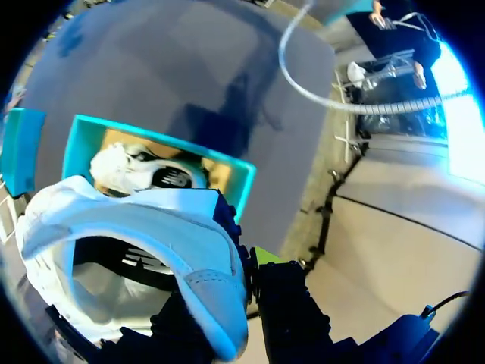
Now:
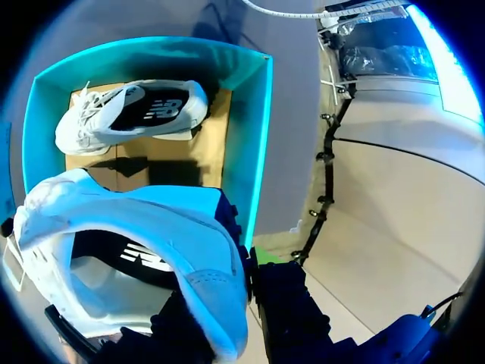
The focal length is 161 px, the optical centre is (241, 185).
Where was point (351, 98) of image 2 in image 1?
[361, 155]
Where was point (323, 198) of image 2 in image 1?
[315, 248]
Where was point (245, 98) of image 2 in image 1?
[234, 186]
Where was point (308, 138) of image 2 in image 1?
[290, 210]
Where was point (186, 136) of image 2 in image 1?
hidden
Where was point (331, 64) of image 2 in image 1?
[349, 120]
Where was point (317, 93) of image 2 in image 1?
[308, 171]
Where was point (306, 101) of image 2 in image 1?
[295, 179]
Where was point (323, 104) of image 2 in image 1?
[333, 160]
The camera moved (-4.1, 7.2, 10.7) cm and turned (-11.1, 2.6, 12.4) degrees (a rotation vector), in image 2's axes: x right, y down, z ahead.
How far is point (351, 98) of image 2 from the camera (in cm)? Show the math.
Same point in image 1: (361, 155)
Lens distortion: too large to triangulate
Estimated depth: about 128.3 cm
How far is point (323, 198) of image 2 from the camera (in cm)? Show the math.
Same point in image 1: (315, 248)
Lens distortion: too large to triangulate
Estimated depth: about 153.4 cm
